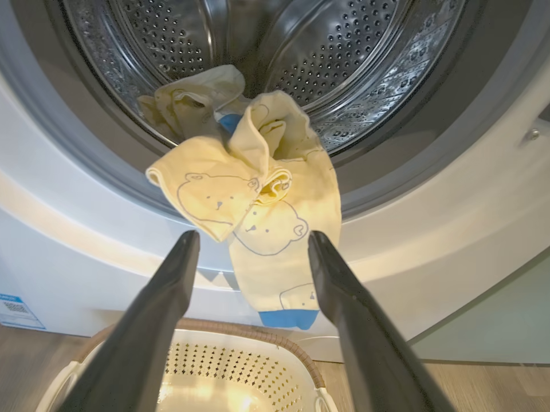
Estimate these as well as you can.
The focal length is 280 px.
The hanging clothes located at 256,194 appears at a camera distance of 23.8 cm.
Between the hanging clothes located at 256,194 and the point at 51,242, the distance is 19.4 cm.
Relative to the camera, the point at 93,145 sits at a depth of 19.8 cm.
